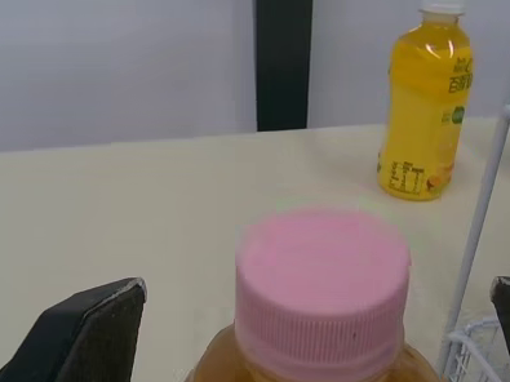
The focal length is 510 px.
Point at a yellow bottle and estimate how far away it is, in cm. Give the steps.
Position in the image: (424, 96)
Edge pixels: (389, 88), (467, 98)
Apparent span = √((467 - 389)² + (98 - 88)²) = 79 px
Physical span ≈ 5.9 cm
Depth = focal length · physical span / apparent span = 510 · 5.9 / 79 = 38.1 cm
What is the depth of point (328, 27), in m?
0.63
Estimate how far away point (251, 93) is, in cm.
66.8
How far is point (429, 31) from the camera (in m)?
0.37
